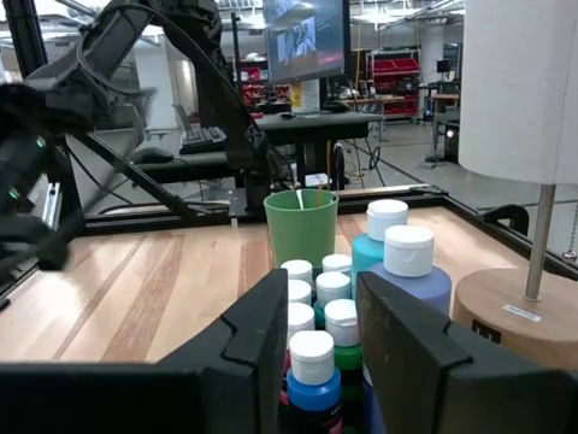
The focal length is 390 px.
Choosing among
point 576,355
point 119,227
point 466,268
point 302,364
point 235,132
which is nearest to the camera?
point 302,364

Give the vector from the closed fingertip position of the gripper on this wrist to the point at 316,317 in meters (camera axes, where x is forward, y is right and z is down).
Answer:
(0.185, 0.010, 0.057)

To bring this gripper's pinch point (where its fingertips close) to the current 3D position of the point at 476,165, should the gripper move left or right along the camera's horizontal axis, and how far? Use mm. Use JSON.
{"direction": "right", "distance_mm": 152}

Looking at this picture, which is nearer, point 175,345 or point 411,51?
point 175,345

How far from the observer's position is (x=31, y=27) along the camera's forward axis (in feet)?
2.141

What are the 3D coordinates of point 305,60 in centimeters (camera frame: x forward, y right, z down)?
(120.9, 5.0, -48.4)

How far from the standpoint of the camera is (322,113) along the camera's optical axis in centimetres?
141.3

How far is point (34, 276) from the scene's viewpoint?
58.1cm

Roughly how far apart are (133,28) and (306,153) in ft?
3.879

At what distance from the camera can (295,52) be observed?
1.265 metres

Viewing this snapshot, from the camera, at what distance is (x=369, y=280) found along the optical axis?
98 millimetres

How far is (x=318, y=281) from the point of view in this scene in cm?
30.5

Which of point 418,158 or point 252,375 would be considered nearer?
point 252,375

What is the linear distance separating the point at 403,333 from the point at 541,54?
289mm

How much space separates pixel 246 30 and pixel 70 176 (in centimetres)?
447.7

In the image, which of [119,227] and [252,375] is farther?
[119,227]

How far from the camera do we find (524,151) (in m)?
0.297

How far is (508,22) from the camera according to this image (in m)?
0.283

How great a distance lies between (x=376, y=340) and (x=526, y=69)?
28.3cm

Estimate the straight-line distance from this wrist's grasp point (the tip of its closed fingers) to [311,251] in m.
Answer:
0.331

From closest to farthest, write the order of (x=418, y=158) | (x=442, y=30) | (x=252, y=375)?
1. (x=252, y=375)
2. (x=418, y=158)
3. (x=442, y=30)

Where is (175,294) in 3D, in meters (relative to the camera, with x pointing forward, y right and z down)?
(0.506, -0.148, 0.101)

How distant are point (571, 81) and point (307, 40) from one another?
100.9 centimetres

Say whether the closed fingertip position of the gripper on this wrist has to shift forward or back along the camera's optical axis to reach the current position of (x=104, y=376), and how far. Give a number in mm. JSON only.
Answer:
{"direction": "back", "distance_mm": 74}

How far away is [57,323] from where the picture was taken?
455mm

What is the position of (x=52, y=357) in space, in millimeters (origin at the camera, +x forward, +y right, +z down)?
(396, -243, 144)

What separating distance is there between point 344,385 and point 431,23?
18.132ft
